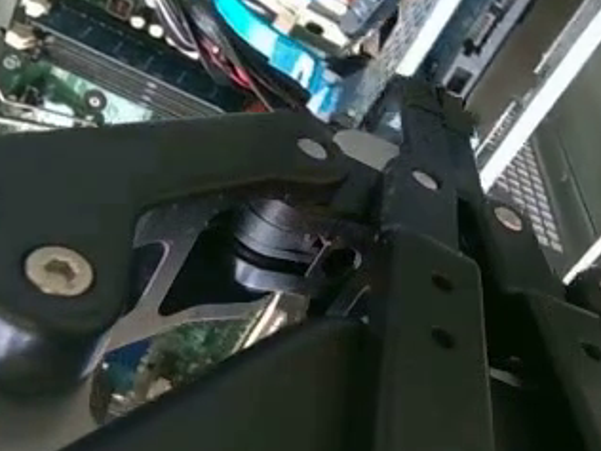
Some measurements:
**Question:** From where this photo was taken, how far away is the surface at (579, 0)?
**Answer:** Looks like 7.8 in.

**Question:** What is the distance between the camera and the surface at (130, 27)?
**Answer:** I'd say 14.1 in.

**Question:** Camera-to-surface at (354, 328) range?
**Answer:** 3.5 in or so.

